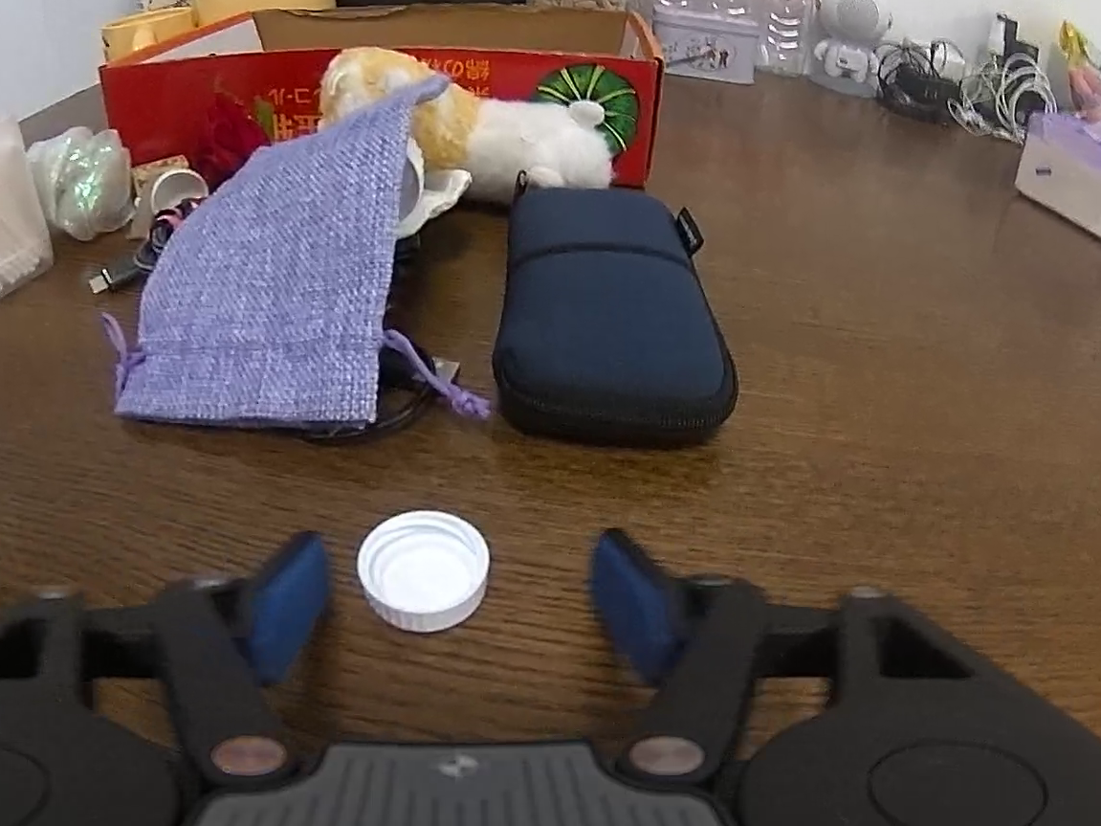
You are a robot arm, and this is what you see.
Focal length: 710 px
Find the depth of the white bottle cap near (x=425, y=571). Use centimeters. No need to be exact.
Roughly 16cm.
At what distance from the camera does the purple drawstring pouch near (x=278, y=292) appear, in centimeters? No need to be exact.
22cm or so.
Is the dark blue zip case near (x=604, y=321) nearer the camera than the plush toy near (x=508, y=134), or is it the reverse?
The nearer one is the dark blue zip case.
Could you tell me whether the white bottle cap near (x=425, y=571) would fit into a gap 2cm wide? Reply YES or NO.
NO.
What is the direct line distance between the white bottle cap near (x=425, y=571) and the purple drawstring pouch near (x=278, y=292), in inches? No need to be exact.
About 4in, straight-line.
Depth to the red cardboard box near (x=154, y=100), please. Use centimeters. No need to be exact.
About 37cm.
